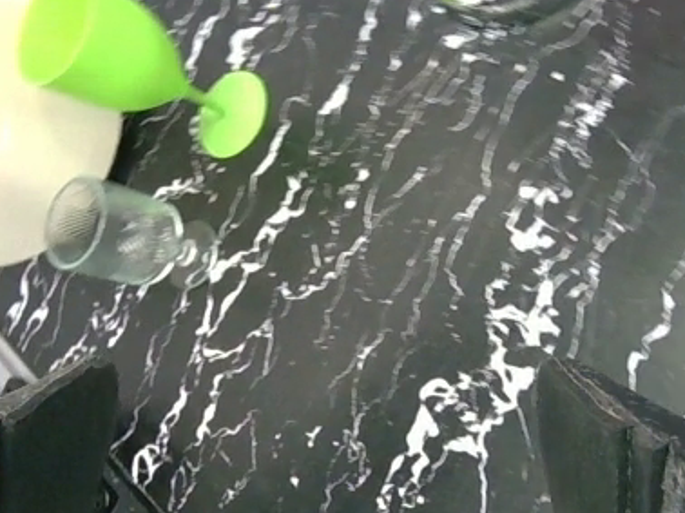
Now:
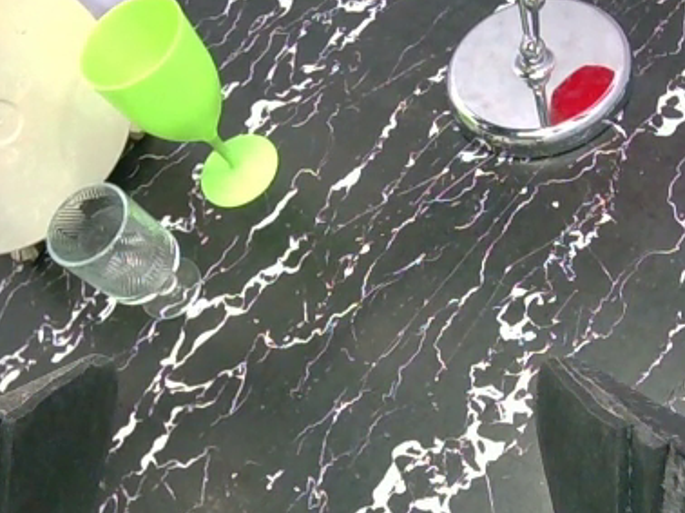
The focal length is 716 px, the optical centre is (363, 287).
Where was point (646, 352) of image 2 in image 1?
[682, 238]
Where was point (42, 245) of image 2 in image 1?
hidden
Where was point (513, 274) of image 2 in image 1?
[520, 172]
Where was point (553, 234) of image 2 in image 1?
[558, 113]
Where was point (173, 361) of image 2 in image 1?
[206, 329]
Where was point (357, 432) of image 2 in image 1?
[383, 376]
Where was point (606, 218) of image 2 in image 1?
[618, 80]
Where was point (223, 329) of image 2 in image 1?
[245, 288]
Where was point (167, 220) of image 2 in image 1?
[177, 184]
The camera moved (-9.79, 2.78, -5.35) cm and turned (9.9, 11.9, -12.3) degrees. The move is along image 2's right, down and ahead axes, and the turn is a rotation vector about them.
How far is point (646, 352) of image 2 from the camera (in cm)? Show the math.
Match in image 1: (682, 238)
Lens distortion: small
Without the rotation = (682, 238) rotated by (-9.9, -11.9, 12.3) degrees = (510, 411)
Shift in x = 510 - 646 = -136 px
Pixels from centre = 510 - 363 = 147 px
Depth = (focal length · move right - pixels from centre · move ahead) / shift = (716 · (-9.79) - 147 · (-5.35)) / (-136) = (-7009.64 - (-786.45)) / (-136) = -6223.19 / (-136) = 45.8 cm
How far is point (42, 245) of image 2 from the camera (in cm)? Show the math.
Match in image 1: hidden, so can't triangulate
Depth by eye ≈ 66.7 cm
